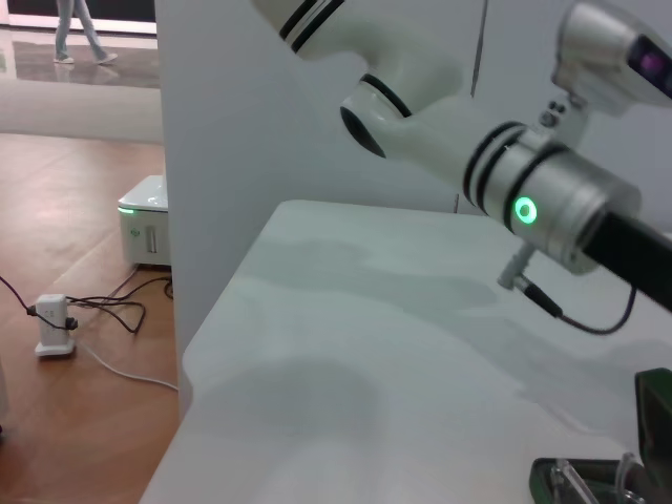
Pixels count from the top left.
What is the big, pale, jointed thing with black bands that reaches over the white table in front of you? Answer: It is a robot arm.
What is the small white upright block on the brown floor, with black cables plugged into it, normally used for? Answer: Supplying power to plugged-in devices
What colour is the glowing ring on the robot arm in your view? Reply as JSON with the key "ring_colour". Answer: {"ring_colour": "green"}
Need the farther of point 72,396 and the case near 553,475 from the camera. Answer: Point 72,396.
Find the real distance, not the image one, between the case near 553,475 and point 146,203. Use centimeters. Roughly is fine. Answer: 203cm.
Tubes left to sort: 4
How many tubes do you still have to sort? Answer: 4 tubes
